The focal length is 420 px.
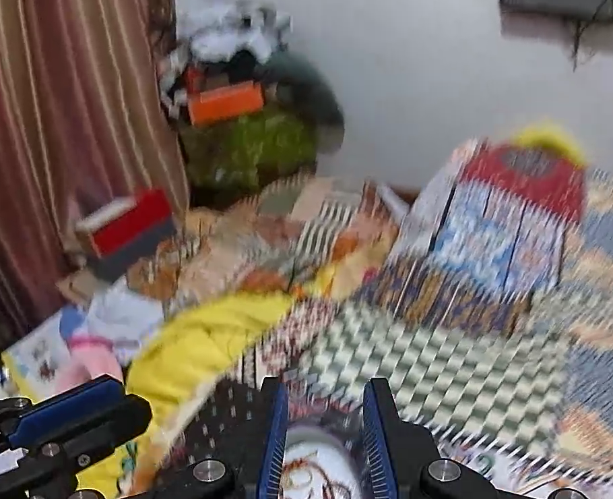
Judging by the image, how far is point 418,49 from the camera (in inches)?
55.42

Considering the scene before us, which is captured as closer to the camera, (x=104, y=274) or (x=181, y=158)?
(x=104, y=274)

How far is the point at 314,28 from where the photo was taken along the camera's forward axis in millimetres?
1612

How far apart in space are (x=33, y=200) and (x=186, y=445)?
146.2cm

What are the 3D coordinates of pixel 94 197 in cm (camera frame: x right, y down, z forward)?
(-92.2, -24.5, 164.7)

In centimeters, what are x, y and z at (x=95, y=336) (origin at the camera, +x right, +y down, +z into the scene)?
(-37.2, 14.6, 65.6)

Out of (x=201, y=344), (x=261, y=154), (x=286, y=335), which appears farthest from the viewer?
(x=261, y=154)

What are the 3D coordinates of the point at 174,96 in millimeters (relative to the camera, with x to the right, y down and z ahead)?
(-571, -669, 1660)

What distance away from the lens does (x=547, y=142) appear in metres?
1.275

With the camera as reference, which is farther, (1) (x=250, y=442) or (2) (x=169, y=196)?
(2) (x=169, y=196)

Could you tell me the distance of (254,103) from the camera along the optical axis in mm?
1502

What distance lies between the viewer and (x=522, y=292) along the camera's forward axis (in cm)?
54.4

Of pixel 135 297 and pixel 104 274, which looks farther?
pixel 104 274

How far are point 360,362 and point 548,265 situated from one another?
0.388 metres

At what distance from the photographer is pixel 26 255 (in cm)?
139.9

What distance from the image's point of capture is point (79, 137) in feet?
5.052

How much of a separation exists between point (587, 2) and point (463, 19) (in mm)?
464

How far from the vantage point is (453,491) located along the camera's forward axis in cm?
6.5

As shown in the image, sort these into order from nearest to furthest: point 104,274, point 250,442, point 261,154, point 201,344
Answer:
point 250,442, point 201,344, point 104,274, point 261,154

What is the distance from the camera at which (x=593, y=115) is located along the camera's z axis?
3.671 feet

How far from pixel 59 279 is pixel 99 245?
0.632m

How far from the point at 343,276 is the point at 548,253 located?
0.342 meters

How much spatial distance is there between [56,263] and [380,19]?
161.5 centimetres
